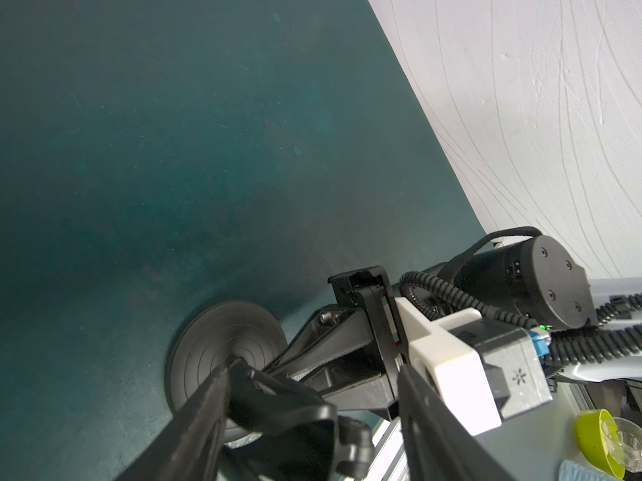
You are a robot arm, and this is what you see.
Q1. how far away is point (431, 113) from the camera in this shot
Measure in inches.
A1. approx. 24.5 inches

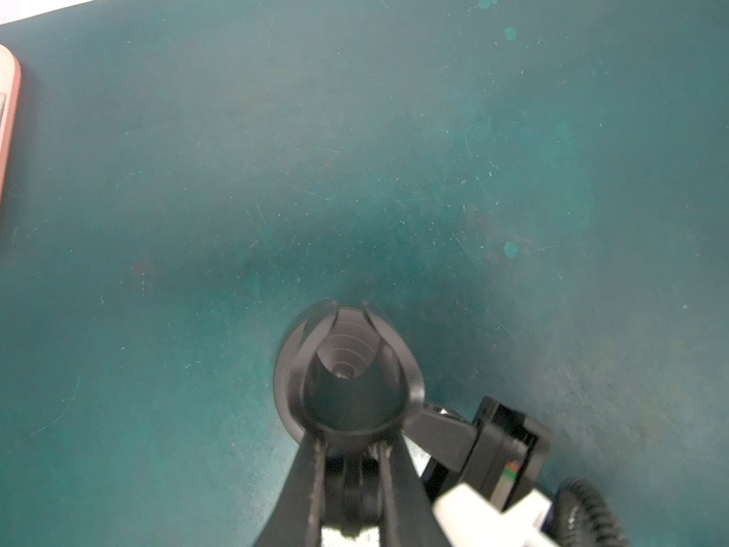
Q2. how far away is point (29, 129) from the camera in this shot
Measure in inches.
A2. approx. 11.3 inches

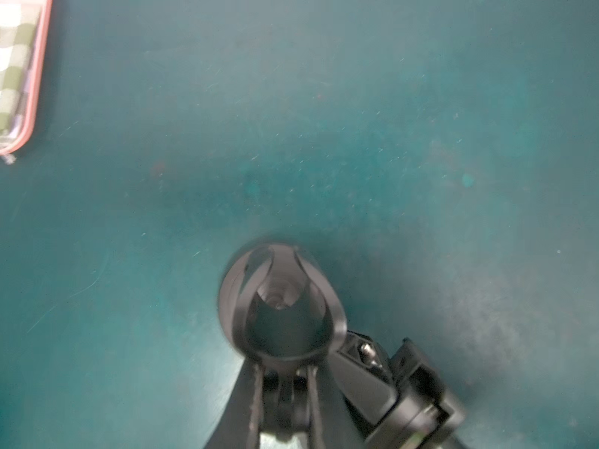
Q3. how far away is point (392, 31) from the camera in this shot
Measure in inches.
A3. approx. 11.9 inches

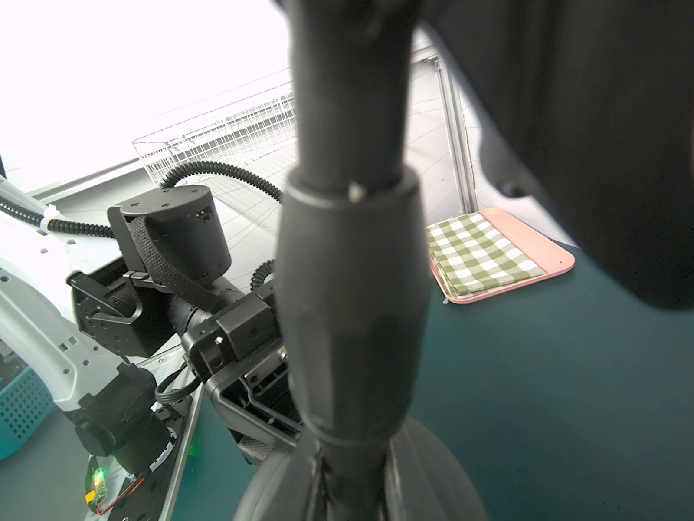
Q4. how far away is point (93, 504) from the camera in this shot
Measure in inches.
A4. approx. 15.9 inches

